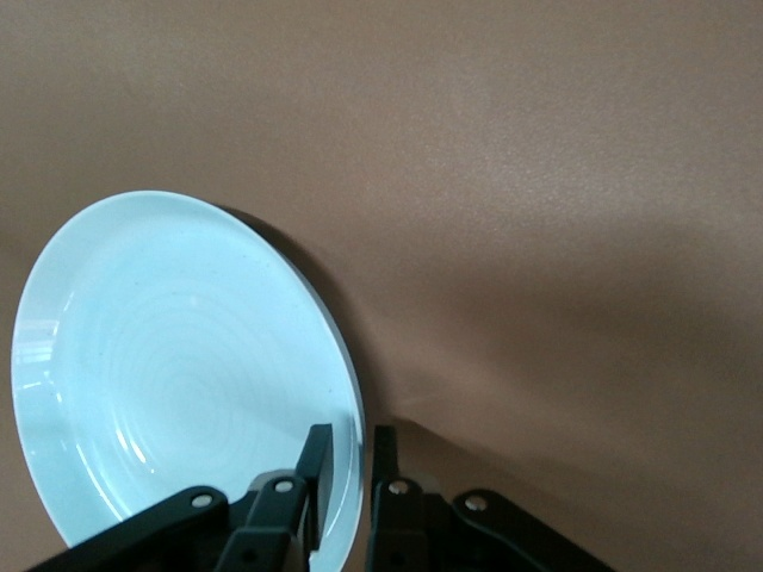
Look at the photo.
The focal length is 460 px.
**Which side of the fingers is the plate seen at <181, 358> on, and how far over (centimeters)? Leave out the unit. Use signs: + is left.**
7.5

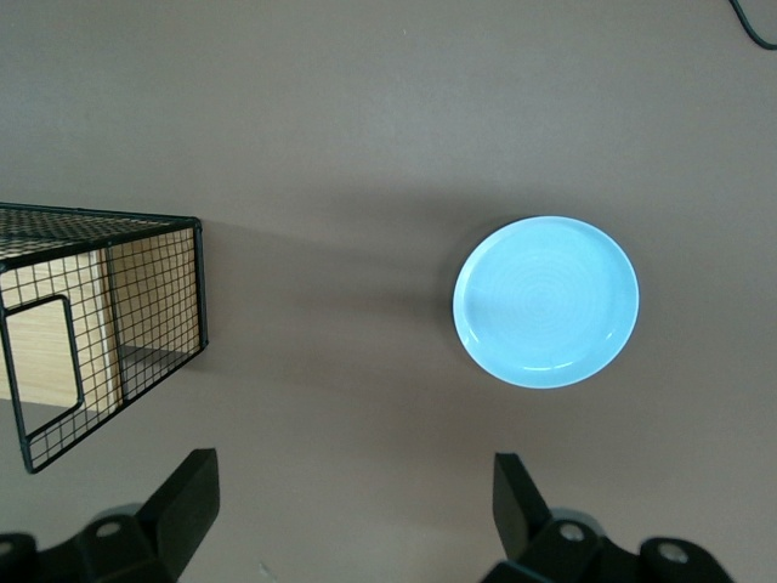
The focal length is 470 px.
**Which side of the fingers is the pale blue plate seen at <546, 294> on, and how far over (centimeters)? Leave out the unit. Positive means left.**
-17.8

